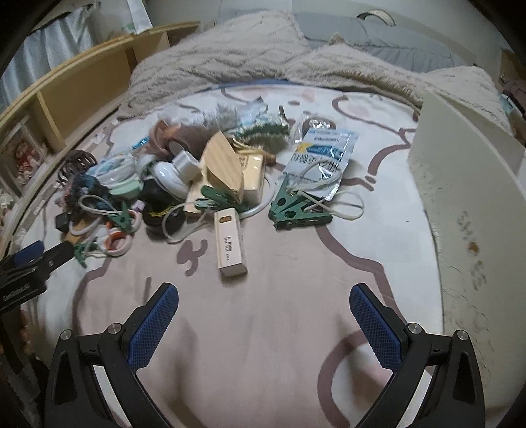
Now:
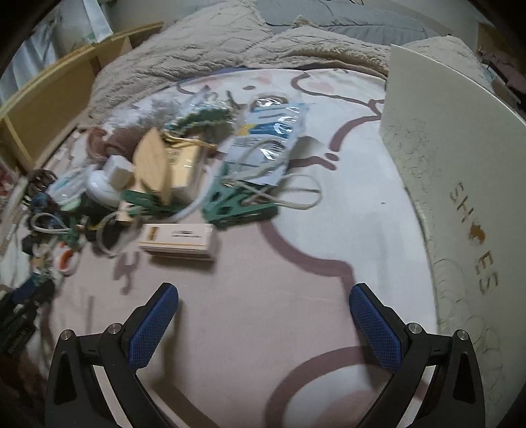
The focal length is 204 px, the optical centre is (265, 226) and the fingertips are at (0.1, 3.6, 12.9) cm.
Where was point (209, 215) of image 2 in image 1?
[278, 217]
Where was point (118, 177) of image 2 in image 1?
[188, 171]
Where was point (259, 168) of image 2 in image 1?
[317, 183]
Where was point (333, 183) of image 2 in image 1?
[371, 201]
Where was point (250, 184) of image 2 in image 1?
[310, 195]
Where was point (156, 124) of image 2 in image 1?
[220, 128]
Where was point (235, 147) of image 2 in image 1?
[295, 161]
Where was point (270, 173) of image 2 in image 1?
[325, 188]
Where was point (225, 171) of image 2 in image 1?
[287, 181]
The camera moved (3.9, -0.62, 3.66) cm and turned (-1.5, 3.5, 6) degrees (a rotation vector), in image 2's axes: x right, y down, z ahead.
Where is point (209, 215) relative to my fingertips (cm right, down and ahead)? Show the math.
Same point in image 1: (278, 217)
Lens distortion: small
With the camera's turn undone = (278, 217) rotated by (1.5, -3.5, -6) degrees = (264, 211)
Shift in x = 264 − 209 = 55 px
Pixels from centre = 264 − 265 = -1 px
Depth = (focal length × move right − pixels from centre × move ahead) ÷ shift = (204 × 3.9 − (-1) × 3.66) ÷ 55 = (795.6 − (-3.66)) ÷ 55 = 799.26 ÷ 55 = 14.5 cm
Right of the camera = (x − centre x) × depth ÷ focal length = (209 − 265) × 14.5 ÷ 204 = -4.0 cm
Down from the camera = (y − centre y) × depth ÷ focal length = (215 − 226) × 14.5 ÷ 204 = -0.8 cm
From the fingertips = (right, down, depth) − fingertips = (-4.0, -0.8, 14.5) − (0.1, 3.6, 12.9) = (-4.1, -4.4, 1.6) cm
Between the fingers? no
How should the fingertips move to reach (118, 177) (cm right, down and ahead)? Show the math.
Same point in image 1: (188, 171)
Lens distortion: too large to triangulate
Depth by eye ≈ 14.3 cm
Right of the camera ≈ -13.1 cm
Down from the camera ≈ -4.4 cm
From the fingertips = (right, down, depth) − fingertips = (-13.1, -4.4, 14.3) − (0.1, 3.6, 12.9) = (-13.2, -8.0, 1.4) cm
Between the fingers? no
